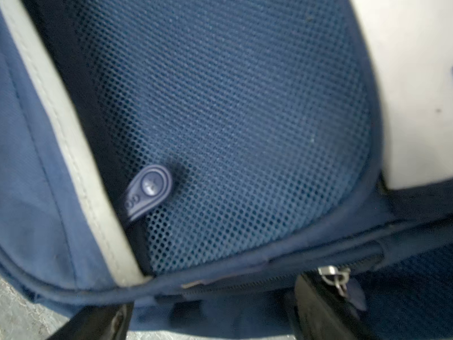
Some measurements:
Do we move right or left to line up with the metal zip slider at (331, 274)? Right
